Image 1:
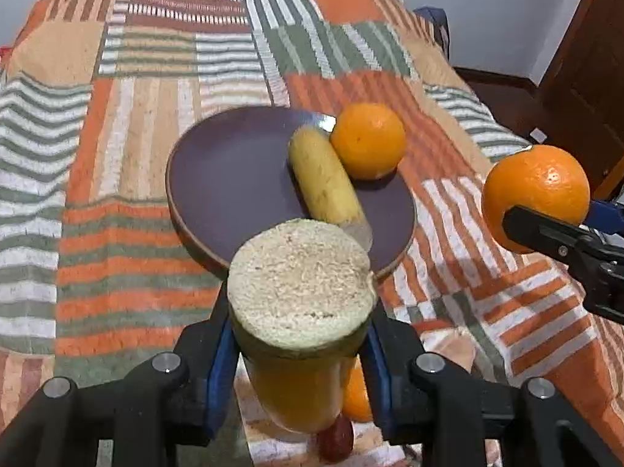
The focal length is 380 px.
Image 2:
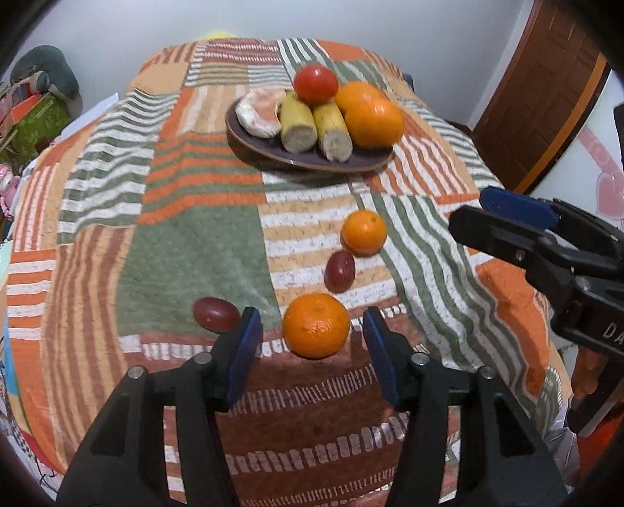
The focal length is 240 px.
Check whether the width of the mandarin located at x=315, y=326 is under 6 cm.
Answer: Yep
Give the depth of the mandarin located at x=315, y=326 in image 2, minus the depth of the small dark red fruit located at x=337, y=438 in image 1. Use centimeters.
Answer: -4.8
